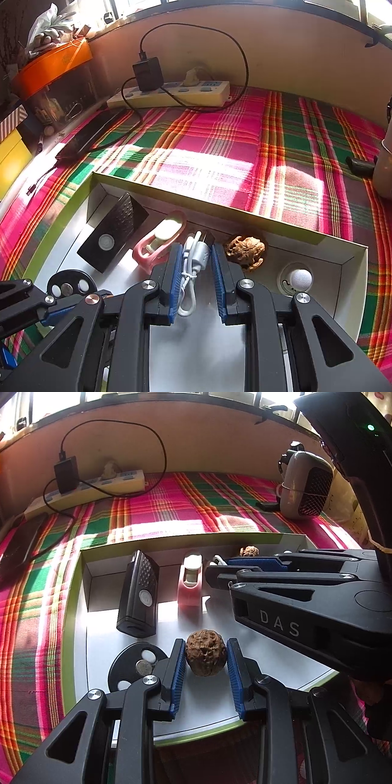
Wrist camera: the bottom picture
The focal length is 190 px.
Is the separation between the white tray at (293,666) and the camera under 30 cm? yes
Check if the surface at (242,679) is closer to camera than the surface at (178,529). yes
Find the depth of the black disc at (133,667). 9.5 cm
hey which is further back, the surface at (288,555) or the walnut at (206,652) the surface at (288,555)
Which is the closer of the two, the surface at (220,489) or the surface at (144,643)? the surface at (144,643)
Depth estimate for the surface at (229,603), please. 15.8 cm
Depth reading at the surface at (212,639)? 10.9 cm
